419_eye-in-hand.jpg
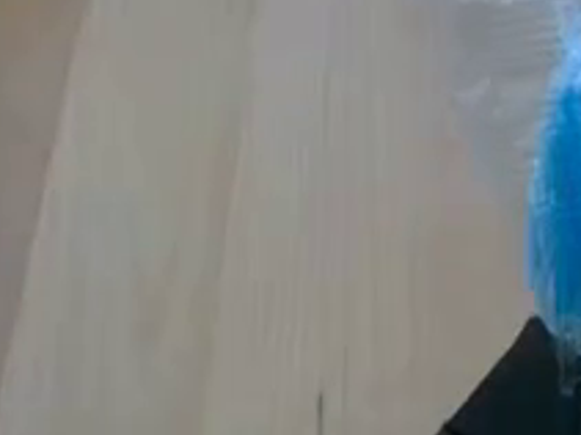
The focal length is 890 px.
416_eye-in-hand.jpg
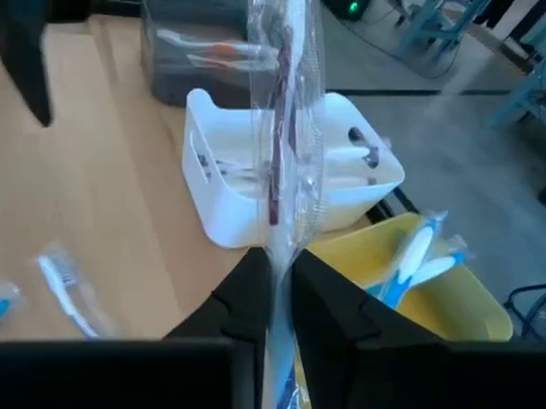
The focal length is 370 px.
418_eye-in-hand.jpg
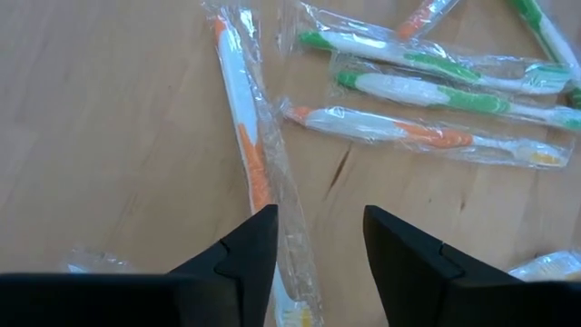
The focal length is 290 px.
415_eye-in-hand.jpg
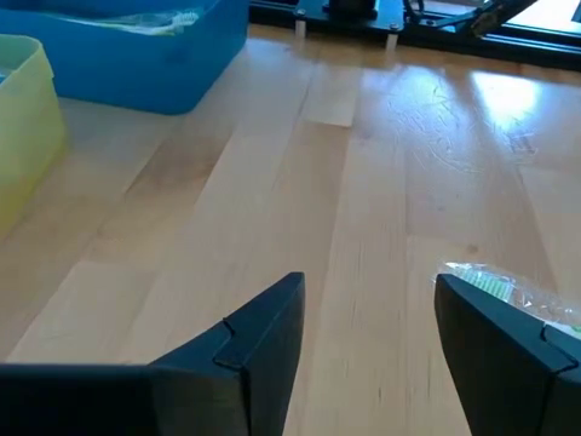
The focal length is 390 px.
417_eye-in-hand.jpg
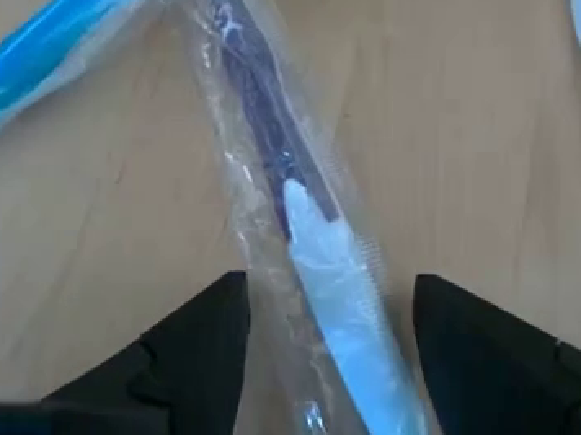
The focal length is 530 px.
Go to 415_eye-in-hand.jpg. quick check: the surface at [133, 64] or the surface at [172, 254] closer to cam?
The surface at [172, 254].

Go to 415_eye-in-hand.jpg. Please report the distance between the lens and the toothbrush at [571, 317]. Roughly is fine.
21cm.

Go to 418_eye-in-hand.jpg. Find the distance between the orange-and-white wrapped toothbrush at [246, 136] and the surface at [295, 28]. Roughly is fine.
7cm.

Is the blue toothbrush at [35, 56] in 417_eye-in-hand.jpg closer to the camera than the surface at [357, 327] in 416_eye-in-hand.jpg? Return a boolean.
False

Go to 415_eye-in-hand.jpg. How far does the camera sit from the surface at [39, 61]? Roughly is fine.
26cm.

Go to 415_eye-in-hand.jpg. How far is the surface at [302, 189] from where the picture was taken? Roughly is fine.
28cm.

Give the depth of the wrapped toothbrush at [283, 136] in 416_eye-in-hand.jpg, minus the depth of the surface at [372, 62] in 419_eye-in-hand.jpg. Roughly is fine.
-13cm.

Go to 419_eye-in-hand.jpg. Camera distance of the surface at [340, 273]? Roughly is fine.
22cm.

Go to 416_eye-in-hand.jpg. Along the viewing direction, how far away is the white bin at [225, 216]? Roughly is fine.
30cm.

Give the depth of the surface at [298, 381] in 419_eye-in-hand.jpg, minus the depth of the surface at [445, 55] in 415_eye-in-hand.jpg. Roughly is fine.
-24cm.

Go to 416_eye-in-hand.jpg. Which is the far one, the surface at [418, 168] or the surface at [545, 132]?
The surface at [545, 132].

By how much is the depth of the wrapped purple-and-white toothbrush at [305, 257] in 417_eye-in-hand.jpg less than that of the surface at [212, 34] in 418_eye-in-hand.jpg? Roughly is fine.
5cm.

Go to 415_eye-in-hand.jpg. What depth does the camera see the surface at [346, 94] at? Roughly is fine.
38cm.

